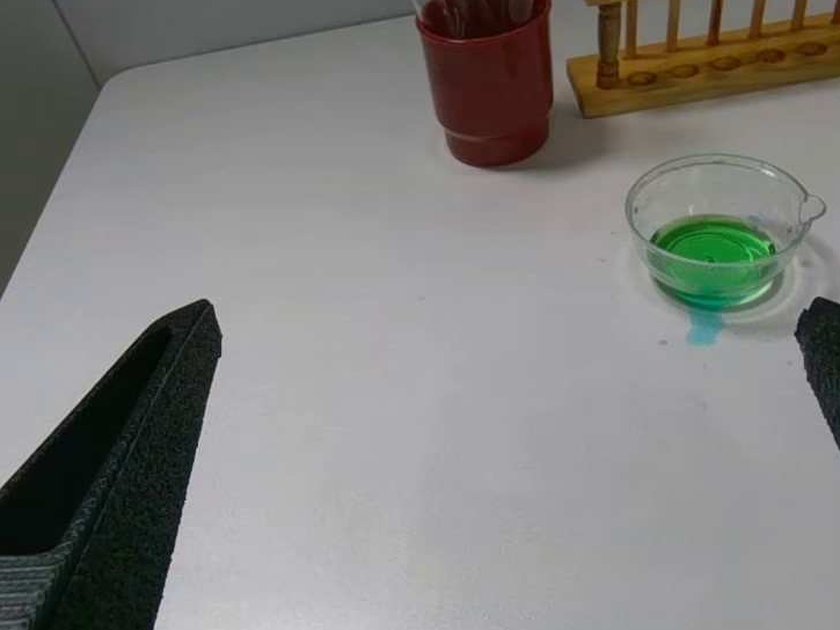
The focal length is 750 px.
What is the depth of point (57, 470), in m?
0.085
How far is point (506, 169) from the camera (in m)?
0.471
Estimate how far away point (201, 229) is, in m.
0.479
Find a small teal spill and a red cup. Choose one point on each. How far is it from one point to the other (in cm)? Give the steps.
Small teal spill: at (707, 323), depth ≈ 36.6 cm
Red cup: at (490, 77), depth ≈ 43.6 cm
Gap across the image ≈ 17.9 cm
Depth gap = 43.6 - 36.6 = 7.0 cm
Straight-line distance = sqrt(gap across the image^2 + depth gap^2) = sqrt(17.9^2 + 7.0^2) = 19.2 cm
